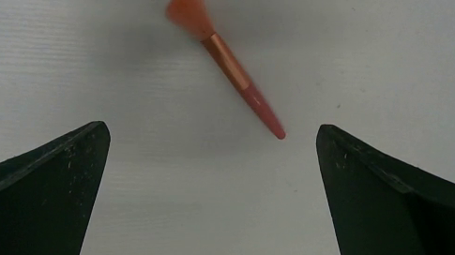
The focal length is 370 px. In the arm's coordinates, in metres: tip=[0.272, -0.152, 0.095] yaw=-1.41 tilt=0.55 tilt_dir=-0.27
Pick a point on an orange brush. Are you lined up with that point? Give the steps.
Orange brush: at (225, 63)
Going straight down, the gripper lands at: (185, 70)
Error right in the picture ≈ 0.022 m
Error up in the picture ≈ 0.005 m
Picture right, in the arm's axes = (cos(yaw), sin(yaw)) = (cos(-1.41), sin(-1.41)) = (0.160, -0.987)
Picture up, in the arm's axes = (-sin(yaw), cos(yaw)) = (0.987, 0.160)
Move = error right × picture right + error up × picture up = 0.022 × (0.160, -0.987) + 0.005 × (0.987, 0.160) = (0.008, -0.021) m
New position = tip + move = (0.272, -0.152) + (0.008, -0.021) = (0.280, -0.173) m
Length of the move = √(0.008² + (-0.021)²) = 0.022 m
Lined up (within 0.02 m)? 0.022 ≥ 0.02, so no
